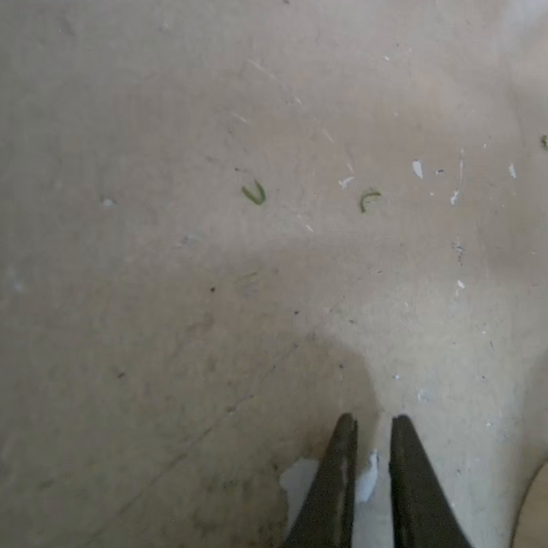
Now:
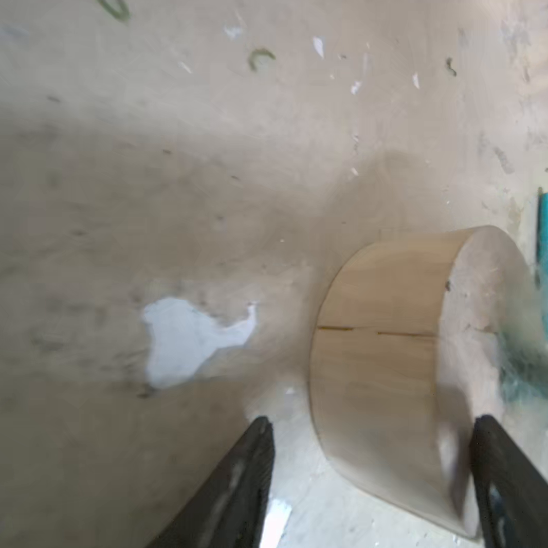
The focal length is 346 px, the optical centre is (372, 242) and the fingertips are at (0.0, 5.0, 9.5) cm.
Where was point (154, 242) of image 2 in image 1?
[288, 404]
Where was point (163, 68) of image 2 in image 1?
[291, 234]
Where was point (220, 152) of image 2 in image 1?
[339, 299]
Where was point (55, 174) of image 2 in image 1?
[213, 357]
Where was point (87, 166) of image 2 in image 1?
[235, 343]
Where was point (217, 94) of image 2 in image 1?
[334, 244]
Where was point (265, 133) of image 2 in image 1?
[376, 269]
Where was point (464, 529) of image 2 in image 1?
out of view
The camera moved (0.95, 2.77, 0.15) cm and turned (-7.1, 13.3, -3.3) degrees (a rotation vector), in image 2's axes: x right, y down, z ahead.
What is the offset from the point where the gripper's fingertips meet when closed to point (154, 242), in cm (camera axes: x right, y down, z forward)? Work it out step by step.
In image 1: (288, 404)
Lens distortion: small, but non-square pixels can throw off triangulation
Depth by eye ≈ 8.8 cm
Right of the camera = (x - centre x) · depth / focal length = (154 - 372) · 8.8 / 346 = -5.5 cm
Down from the camera = (y - centre y) · depth / focal length = (242 - 242) · 8.8 / 346 = 0.0 cm
From the fingertips = (right, down, depth) - fingertips = (-5.5, 0.0, 8.8) - (0.0, 5.0, 9.5) = (-5.5, -5.0, -0.7) cm
Between the fingers? no
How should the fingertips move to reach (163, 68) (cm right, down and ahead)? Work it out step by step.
In image 1: (291, 234)
Lens distortion: small, but non-square pixels can throw off triangulation
Depth by eye ≈ 9.4 cm
Right of the camera ≈ -5.7 cm
Down from the camera ≈ -4.4 cm
From the fingertips = (right, down, depth) - fingertips = (-5.7, -4.4, 9.4) - (0.0, 5.0, 9.5) = (-5.7, -9.4, -0.1) cm
Between the fingers? no
